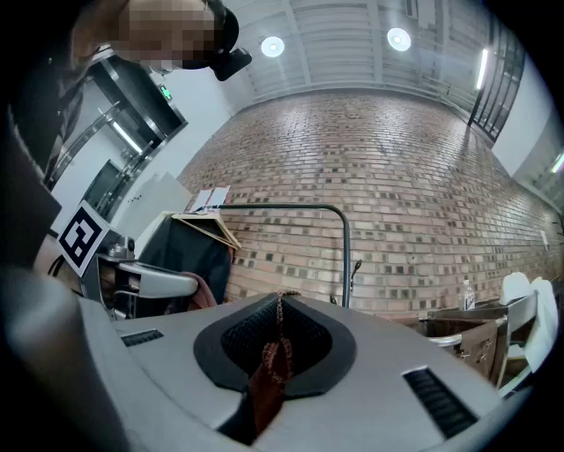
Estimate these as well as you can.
1. At what distance from the camera does the rail at (291, 207) appear, in millimeters? No need to be exact. Spell it out.
Six hundred fifty-six millimetres.
2. Tell me how far it is between the surface at (243, 245) and the rail at (291, 207). Give it in millimeters. No need to be exact. Spell it out.
Four hundred forty-two millimetres.
3. How far is the surface at (241, 303) from me, looking through this camera, in millimeters? No need to be exact. Spell it out.
Eighty-eight millimetres.
4. How far away does the surface at (238, 160) sit from the point where this was shot, in millimeters? No need to be exact. Spell it out.
One thousand four hundred thirty millimetres.
5. Let me know the depth of the surface at (386, 221). Give it in millimeters. No need to be exact. Spell it out.
Six hundred eighty-six millimetres.
6. Hey, which is nearer the camera, the surface at (233, 121) or the surface at (243, 245)?
The surface at (243, 245).
